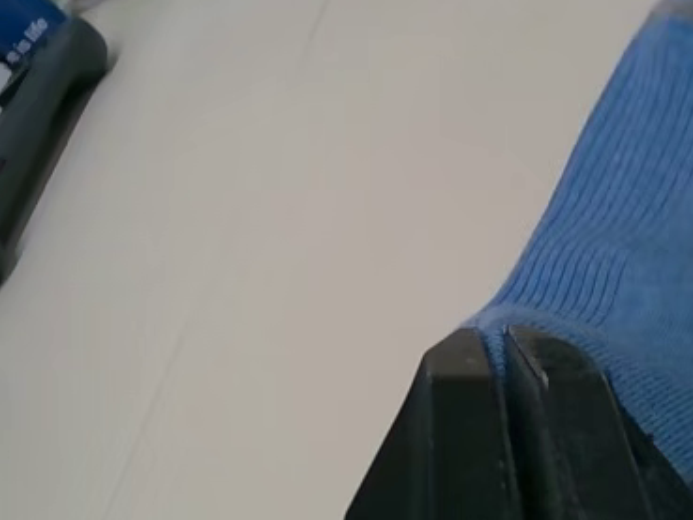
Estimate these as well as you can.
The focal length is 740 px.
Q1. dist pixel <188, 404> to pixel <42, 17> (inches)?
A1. 16.9

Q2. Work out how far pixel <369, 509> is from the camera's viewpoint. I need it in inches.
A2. 2.6

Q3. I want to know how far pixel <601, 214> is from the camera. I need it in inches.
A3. 6.0

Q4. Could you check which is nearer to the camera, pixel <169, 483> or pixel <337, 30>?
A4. pixel <169, 483>

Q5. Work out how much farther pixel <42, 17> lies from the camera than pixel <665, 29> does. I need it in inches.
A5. 16.3

